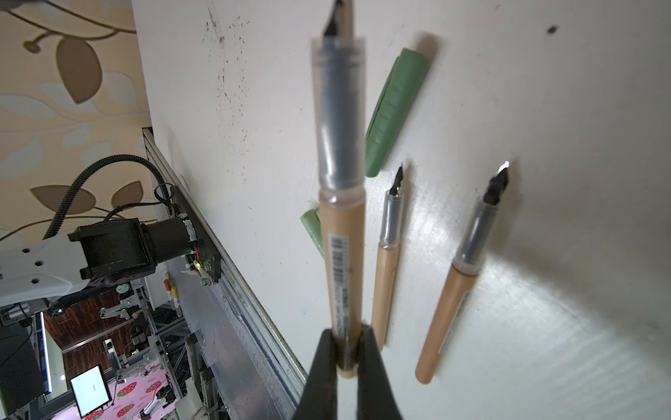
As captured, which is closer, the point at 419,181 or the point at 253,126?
the point at 419,181

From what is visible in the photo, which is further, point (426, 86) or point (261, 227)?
point (261, 227)

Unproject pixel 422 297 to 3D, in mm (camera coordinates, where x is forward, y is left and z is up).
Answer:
(137, -50, -47)

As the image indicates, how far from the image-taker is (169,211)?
0.50 meters

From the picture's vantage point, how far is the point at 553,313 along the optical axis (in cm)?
9.3

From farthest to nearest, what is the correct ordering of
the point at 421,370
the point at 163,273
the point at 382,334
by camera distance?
the point at 163,273
the point at 382,334
the point at 421,370

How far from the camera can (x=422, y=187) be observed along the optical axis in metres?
0.12

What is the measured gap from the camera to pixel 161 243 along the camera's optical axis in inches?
15.82

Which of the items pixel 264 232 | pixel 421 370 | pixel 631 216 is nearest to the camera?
pixel 631 216

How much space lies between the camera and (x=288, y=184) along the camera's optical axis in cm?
20.6

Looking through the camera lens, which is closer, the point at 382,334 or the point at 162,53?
the point at 382,334

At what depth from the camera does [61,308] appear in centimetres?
32.4

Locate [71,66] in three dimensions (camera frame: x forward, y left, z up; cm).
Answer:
(46.0, 48.3, 24.7)

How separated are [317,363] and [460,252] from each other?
0.244 ft

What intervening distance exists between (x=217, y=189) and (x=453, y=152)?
313mm

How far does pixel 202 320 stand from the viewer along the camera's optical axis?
62.9 centimetres

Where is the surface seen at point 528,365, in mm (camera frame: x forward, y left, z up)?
(105, -86, -65)

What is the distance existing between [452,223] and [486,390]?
0.08 m

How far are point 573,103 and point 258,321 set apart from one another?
367 millimetres

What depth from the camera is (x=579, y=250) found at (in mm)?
83

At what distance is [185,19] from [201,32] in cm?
4.6

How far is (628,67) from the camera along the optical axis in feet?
0.21

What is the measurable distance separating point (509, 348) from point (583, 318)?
34 mm
